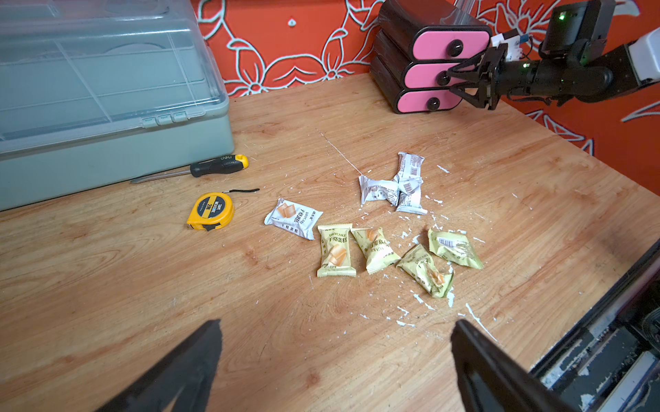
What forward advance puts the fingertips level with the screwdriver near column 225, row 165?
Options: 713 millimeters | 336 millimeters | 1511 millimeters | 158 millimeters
336 millimeters
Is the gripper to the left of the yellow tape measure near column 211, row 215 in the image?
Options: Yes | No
No
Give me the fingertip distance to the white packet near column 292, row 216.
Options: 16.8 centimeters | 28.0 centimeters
28.0 centimeters
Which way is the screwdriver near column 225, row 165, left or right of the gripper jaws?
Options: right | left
left
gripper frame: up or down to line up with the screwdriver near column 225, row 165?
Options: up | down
down
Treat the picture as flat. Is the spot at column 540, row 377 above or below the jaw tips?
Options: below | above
below
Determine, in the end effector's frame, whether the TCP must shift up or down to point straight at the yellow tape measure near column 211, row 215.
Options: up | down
down
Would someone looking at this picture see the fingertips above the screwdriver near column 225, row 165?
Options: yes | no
no
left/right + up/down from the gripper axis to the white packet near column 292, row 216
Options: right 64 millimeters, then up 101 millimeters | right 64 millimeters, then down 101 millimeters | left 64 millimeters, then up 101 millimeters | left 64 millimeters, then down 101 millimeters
left 64 millimeters, then down 101 millimeters
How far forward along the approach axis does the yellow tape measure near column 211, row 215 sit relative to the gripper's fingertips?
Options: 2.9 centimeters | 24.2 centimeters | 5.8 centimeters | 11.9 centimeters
24.2 centimeters
